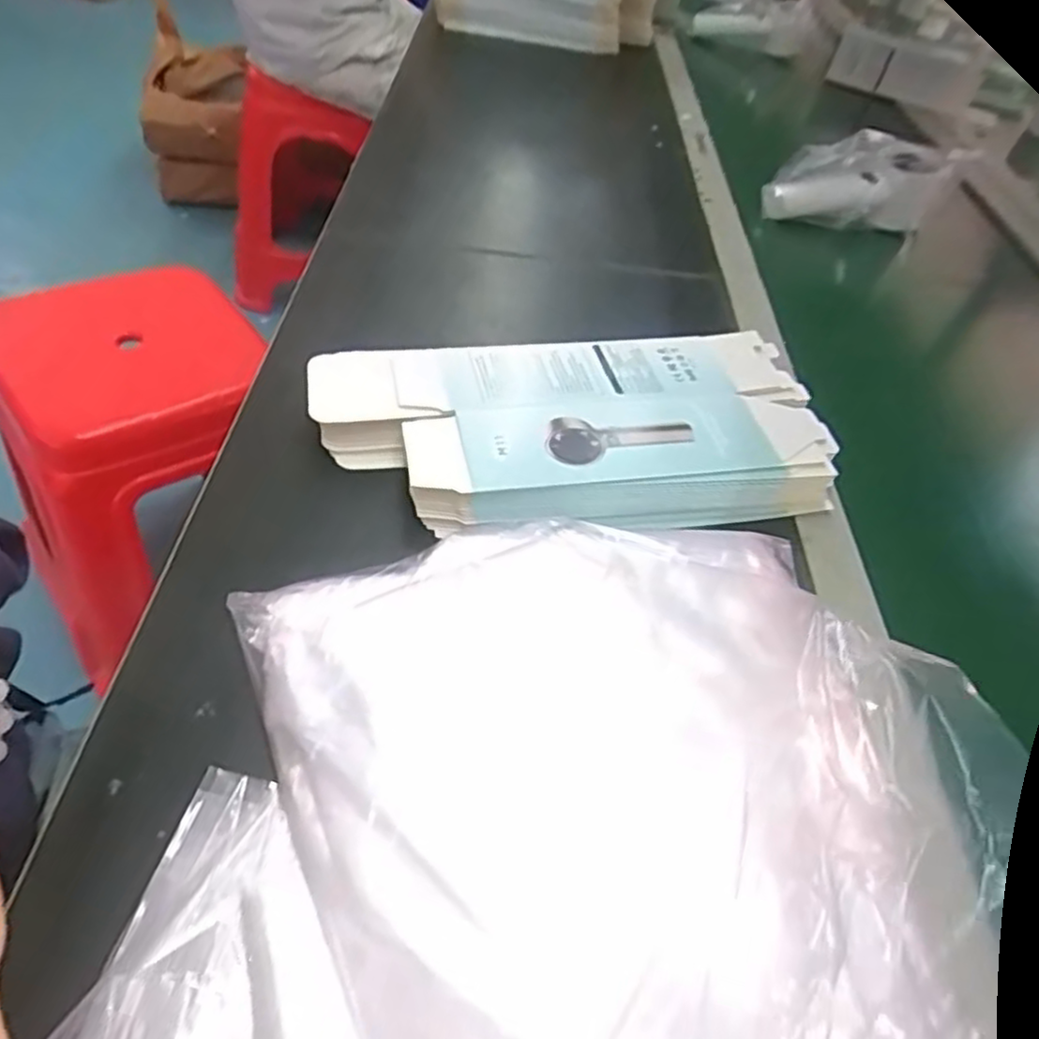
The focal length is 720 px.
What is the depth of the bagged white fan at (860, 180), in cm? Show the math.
Edge pixels: (763, 215), (958, 154)
Actual size ≈ 19.2 cm
Apparent size = √((958 − 763)² + (215 − 154)²) = 204 px
Depth = focal length × actual size / apparent size = 720 × 19.2 / 204 = 67.8 cm
